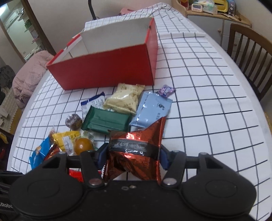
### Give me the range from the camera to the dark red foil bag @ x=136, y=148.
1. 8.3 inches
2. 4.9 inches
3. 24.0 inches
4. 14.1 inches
2

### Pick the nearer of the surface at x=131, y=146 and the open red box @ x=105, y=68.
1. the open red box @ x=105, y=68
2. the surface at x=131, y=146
2

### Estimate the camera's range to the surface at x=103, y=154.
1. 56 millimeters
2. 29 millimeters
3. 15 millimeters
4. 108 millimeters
4

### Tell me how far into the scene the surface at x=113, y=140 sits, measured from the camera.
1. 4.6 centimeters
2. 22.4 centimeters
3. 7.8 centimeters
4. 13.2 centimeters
4

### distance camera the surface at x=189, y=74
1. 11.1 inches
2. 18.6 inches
1

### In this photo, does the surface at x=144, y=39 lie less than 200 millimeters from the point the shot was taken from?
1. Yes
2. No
2

